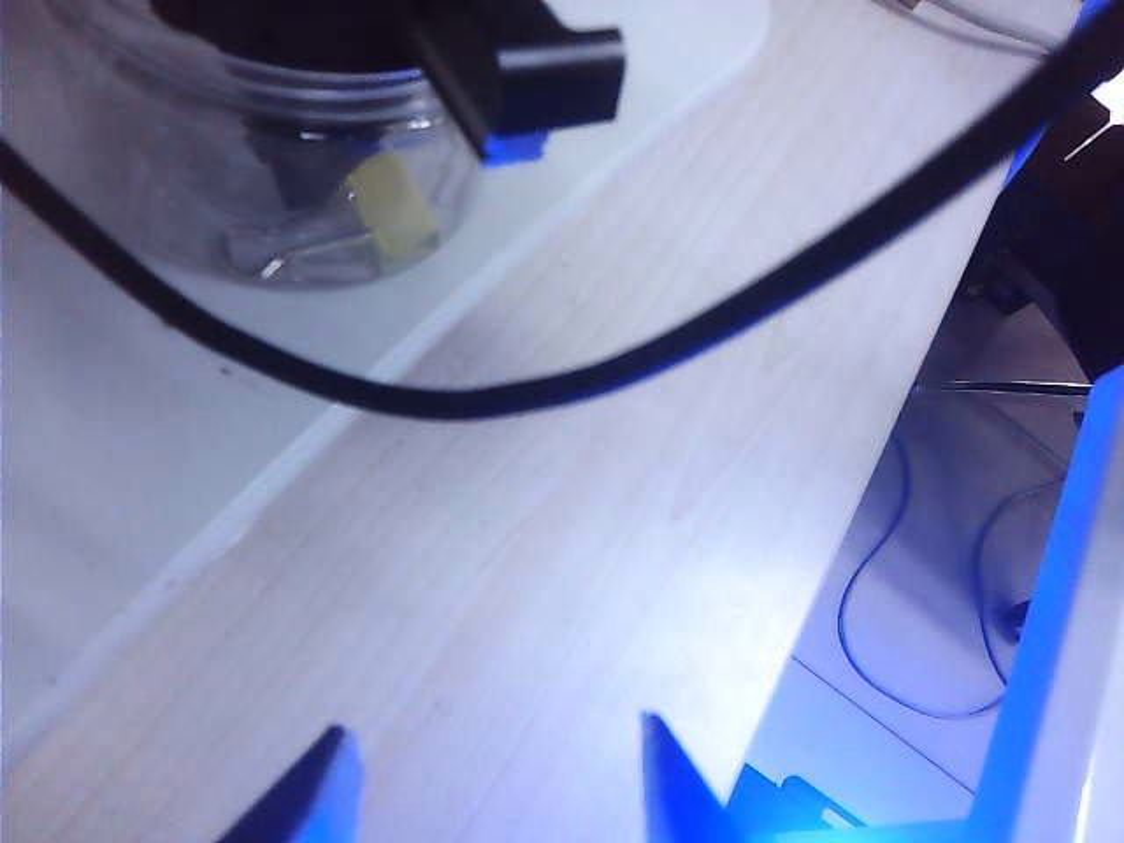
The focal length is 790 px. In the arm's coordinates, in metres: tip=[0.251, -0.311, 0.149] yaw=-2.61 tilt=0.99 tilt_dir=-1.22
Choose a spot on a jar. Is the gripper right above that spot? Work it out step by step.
Jar: at (236, 167)
Spot straight below the gripper: (396, 780)
Gap right in the picture ≈ -0.057 m
Gap up in the picture ≈ 0.117 m
Picture right, in the arm's axes = (cos(yaw), sin(yaw)) = (cos(-2.61), sin(-2.61)) = (-0.862, -0.507)
Picture up, in the arm's axes = (-sin(yaw), cos(yaw)) = (0.507, -0.862)
Move = gap right × picture right + gap up × picture up = -0.057 × (-0.862, -0.507) + 0.117 × (0.507, -0.862) = (0.108, -0.072) m
Target = tip + move = (0.251, -0.311) + (0.108, -0.072) = (0.359, -0.383) m
Distance to move = √(0.108² + (-0.072)²) = 0.130 m
Lined up (within 0.02 m)? 0.130 ≥ 0.02, so no
